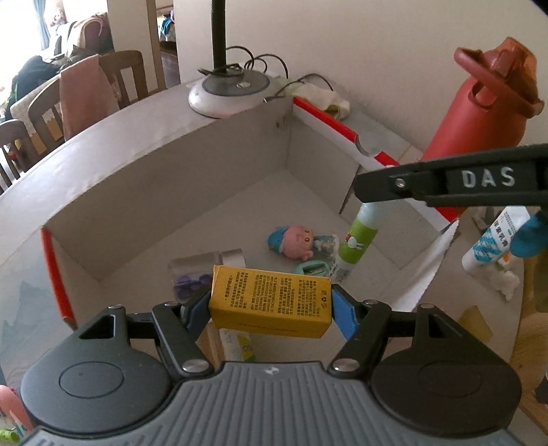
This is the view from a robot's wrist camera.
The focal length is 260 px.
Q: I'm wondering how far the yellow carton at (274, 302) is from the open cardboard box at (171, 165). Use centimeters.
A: 15.3 cm
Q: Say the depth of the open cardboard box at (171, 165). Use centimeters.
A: 20.9 cm
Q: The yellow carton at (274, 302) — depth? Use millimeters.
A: 127 mm
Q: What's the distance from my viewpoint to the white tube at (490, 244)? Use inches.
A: 8.8 in
